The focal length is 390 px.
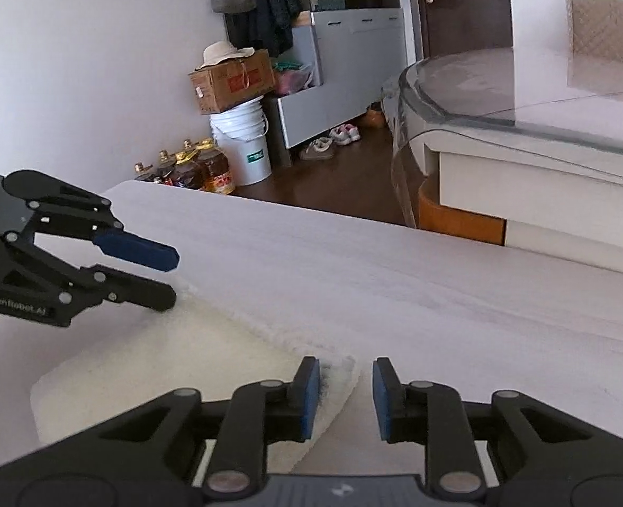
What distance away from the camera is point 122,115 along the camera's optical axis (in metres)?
1.710

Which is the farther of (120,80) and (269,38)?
(269,38)

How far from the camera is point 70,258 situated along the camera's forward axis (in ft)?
1.191

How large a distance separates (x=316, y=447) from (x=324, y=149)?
7.388 ft

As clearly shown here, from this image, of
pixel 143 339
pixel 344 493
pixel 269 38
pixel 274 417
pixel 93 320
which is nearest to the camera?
pixel 344 493

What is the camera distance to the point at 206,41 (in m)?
1.943

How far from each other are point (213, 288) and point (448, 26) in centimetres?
333.8

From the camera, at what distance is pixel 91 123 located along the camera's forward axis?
1.597 metres

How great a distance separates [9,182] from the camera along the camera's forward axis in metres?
0.220

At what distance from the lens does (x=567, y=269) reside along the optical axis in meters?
0.219

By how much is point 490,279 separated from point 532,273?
0.030 meters

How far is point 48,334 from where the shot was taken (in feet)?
0.850

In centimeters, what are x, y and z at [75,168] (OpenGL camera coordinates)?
(-112.1, 41.3, -159.3)

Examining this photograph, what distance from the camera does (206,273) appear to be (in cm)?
29.2

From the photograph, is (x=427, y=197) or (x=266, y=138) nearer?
(x=427, y=197)

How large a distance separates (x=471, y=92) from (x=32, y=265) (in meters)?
0.334

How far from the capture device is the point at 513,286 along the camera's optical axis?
0.715 ft

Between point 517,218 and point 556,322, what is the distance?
0.242 feet

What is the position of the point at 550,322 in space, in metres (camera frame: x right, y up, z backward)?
(0.131, -0.037, -0.186)

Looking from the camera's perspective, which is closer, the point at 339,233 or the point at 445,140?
the point at 445,140

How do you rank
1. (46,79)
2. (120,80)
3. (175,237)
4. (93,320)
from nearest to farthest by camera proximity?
(93,320), (175,237), (46,79), (120,80)

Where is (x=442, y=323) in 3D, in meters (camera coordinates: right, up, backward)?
(0.071, -0.038, -0.204)

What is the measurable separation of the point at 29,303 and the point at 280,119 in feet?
6.948
